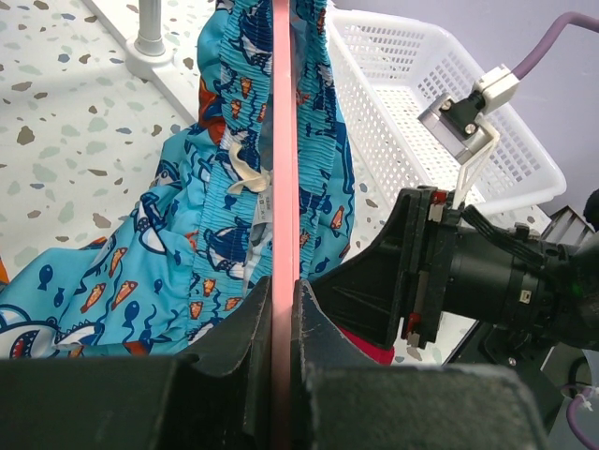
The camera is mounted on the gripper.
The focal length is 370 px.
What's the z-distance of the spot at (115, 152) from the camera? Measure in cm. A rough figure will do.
40
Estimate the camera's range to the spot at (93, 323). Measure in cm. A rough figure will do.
25
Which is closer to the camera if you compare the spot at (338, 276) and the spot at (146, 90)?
spot at (338, 276)
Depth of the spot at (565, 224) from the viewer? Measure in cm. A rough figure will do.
63
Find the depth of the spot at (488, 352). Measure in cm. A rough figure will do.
43
